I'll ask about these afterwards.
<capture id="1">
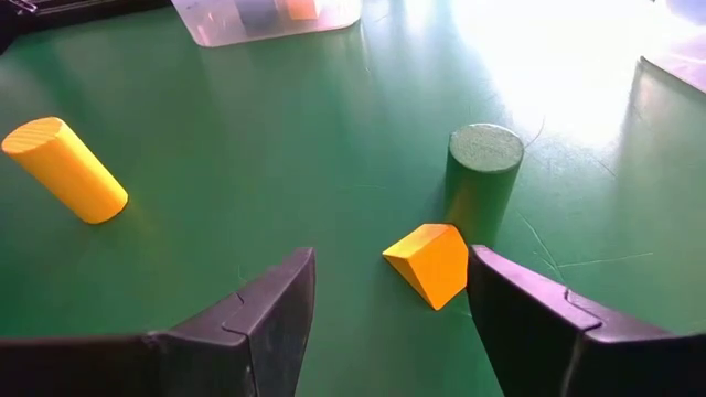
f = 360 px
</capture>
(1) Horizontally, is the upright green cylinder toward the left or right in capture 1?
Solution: right
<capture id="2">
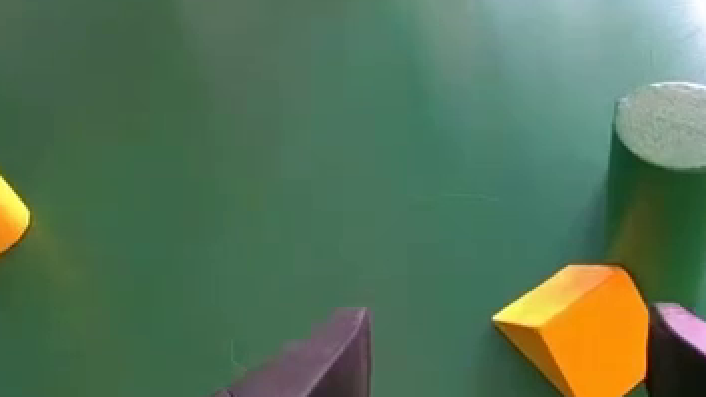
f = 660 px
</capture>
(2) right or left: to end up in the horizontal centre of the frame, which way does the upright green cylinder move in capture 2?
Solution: left
